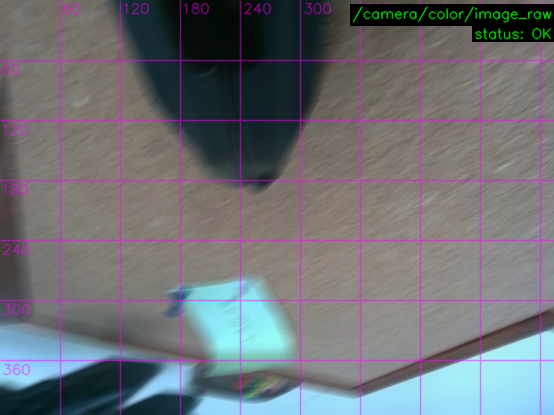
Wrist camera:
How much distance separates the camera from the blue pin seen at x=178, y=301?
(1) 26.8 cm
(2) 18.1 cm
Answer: (2) 18.1 cm
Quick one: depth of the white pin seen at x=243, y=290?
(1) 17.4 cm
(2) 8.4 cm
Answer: (1) 17.4 cm
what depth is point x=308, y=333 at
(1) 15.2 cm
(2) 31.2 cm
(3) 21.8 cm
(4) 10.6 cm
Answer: (3) 21.8 cm
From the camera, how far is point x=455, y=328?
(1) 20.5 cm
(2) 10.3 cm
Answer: (1) 20.5 cm
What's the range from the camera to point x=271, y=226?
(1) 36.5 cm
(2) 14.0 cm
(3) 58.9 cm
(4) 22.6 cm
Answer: (2) 14.0 cm
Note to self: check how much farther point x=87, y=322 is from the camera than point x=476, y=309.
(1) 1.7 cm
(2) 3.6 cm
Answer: (2) 3.6 cm
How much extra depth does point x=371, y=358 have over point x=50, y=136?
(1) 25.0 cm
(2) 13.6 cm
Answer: (2) 13.6 cm
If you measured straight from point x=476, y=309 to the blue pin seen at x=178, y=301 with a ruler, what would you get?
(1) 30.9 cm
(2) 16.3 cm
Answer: (2) 16.3 cm
